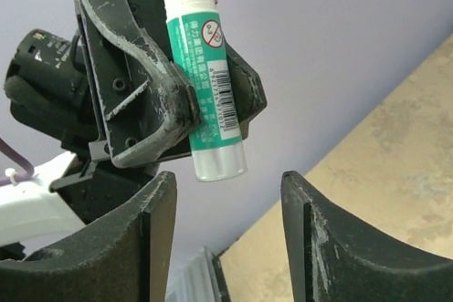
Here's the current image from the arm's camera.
left/right shift for the glue stick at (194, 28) (cm; use signs: + is right):
-1.1
tool tip to the glue stick along axis (cm):
3.8
